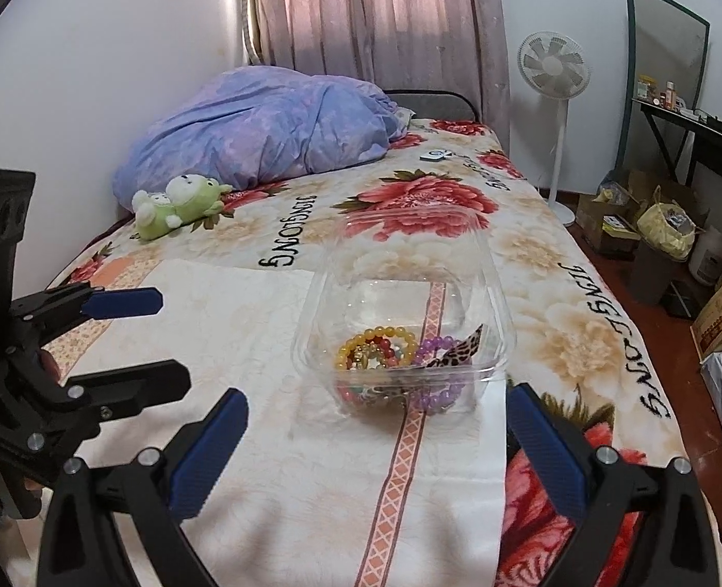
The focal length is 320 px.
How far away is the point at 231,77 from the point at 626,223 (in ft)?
5.707

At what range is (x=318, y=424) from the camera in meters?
0.241

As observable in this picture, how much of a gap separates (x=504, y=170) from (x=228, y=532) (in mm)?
940

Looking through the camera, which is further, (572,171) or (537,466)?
(572,171)

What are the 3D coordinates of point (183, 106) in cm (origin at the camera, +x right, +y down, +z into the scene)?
(-57.4, -59.9, 76.6)

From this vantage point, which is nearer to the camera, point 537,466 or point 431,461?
point 537,466

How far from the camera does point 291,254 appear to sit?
0.451 m

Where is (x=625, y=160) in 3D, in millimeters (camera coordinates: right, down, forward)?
(1340, -698, 1082)

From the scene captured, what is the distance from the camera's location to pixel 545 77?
0.962 meters

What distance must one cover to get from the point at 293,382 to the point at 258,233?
326 mm

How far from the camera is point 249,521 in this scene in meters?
0.171

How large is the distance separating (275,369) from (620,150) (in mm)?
1807

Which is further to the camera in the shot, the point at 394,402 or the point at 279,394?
the point at 279,394

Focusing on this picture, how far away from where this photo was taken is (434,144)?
0.950 metres

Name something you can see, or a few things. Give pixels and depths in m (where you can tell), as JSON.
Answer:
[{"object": "yellow bead bracelet", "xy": [372, 337]}, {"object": "clear plastic clamshell box", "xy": [485, 378]}, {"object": "purple bead bracelet", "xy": [433, 344]}, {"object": "green plush toy", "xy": [178, 205], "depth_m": 0.583}, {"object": "fan", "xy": [555, 68], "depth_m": 0.890}, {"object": "purple duvet", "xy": [263, 133], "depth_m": 0.702}]

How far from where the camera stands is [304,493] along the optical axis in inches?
7.46

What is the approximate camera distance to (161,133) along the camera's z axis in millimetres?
667

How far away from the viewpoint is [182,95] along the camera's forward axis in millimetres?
909
